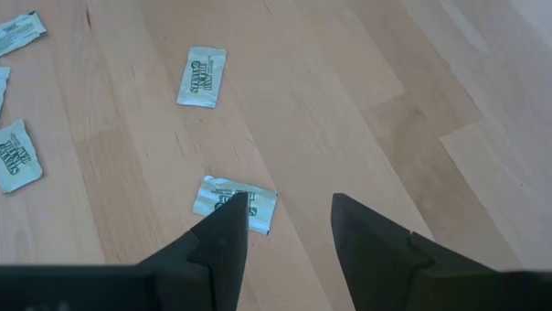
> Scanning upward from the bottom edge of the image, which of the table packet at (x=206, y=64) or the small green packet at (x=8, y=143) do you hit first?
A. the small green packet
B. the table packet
A.
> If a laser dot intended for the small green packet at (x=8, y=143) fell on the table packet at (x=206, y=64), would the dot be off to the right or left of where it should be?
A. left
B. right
B.
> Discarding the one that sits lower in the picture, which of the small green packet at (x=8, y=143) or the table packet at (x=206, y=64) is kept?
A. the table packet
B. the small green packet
A.
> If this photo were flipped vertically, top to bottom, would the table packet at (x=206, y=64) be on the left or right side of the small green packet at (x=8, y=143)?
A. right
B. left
A.
